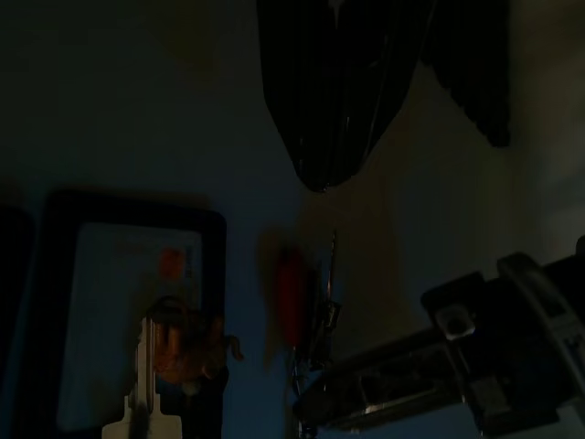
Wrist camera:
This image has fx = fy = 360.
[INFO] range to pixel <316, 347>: 186 mm
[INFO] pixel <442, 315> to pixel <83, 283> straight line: 141 mm
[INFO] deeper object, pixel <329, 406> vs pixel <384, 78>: Pixel <329, 406>
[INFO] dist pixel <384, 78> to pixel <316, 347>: 146 mm
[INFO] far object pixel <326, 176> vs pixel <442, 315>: Pixel <442, 315>
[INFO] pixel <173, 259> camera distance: 157 mm
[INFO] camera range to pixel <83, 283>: 134 mm
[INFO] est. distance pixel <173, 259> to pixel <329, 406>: 91 mm
